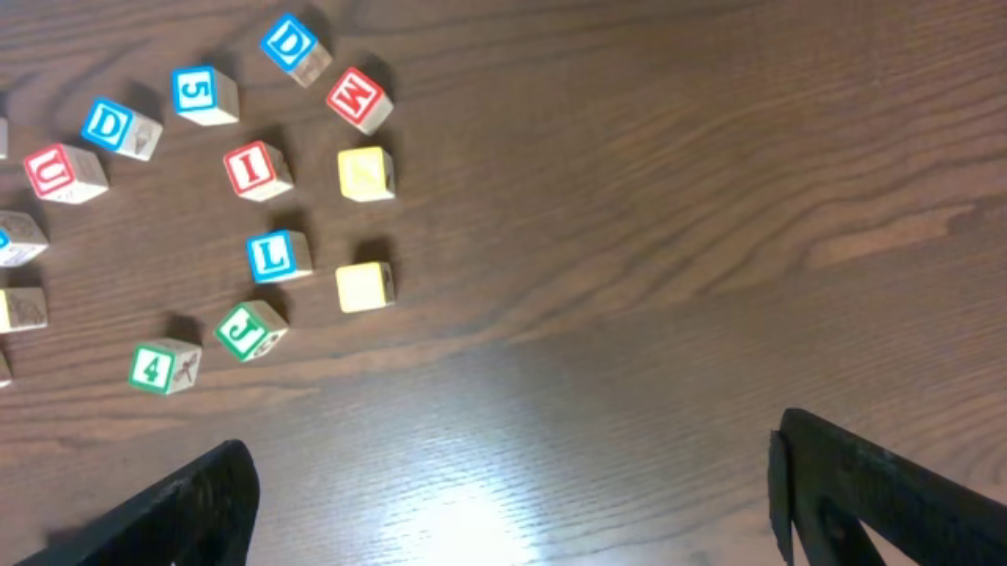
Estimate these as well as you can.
Operator: What horizontal direction, left or right, takes the green cube at pixel x=254, y=327 to the red-lettered cube at pixel x=65, y=172 in this picture?
Robot: left
Operator: Would the green cube at pixel x=254, y=327 turn out too wide for fingers spreading to 9.1 cm?
Robot: no
Operator: In the image, is the red-lettered cube at pixel x=65, y=172 up or down from the green cube at pixel x=254, y=327?
Robot: up
